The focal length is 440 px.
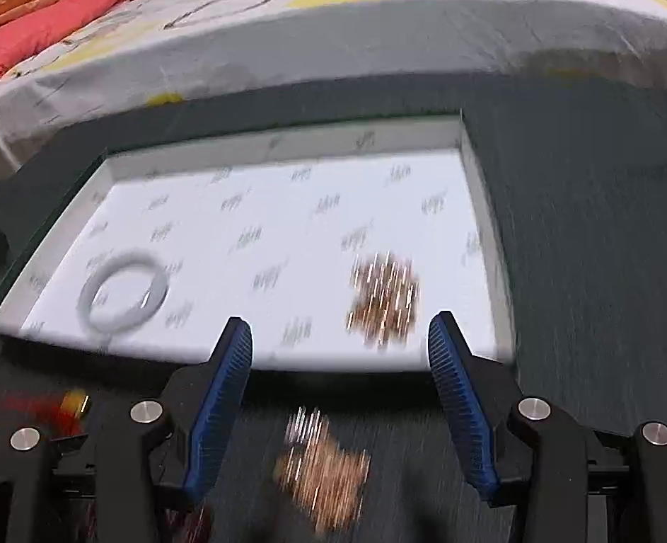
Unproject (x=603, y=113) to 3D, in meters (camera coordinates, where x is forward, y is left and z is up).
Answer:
(0.349, -0.270, 0.149)

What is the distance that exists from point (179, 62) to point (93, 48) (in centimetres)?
32.7

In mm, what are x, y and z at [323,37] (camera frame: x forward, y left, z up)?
(496, 14, 297)

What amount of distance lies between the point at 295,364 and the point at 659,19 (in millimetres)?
590

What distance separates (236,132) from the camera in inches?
13.44

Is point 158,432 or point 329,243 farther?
point 329,243

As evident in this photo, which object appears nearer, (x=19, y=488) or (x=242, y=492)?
(x=19, y=488)

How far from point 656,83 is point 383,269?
0.492 meters

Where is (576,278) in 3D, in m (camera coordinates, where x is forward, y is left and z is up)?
(0.220, -0.138, -0.007)

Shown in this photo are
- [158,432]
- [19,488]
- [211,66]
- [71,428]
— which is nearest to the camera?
[19,488]

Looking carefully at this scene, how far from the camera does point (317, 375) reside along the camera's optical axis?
18.0 centimetres

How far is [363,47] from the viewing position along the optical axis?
0.491 meters

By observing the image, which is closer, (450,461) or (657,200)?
(450,461)

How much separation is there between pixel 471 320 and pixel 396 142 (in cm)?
16.7

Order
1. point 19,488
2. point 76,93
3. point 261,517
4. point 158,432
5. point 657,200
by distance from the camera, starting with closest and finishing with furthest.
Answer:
1. point 19,488
2. point 158,432
3. point 261,517
4. point 657,200
5. point 76,93

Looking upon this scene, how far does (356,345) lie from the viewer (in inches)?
8.68

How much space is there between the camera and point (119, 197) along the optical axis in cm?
36.3

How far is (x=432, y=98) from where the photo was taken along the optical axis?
426mm

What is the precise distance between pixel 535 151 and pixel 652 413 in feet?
0.746

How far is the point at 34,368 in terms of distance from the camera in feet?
0.784

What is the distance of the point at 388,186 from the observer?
12.00 inches

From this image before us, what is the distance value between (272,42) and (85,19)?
1.144 m

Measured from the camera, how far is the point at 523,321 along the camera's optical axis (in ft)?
0.692
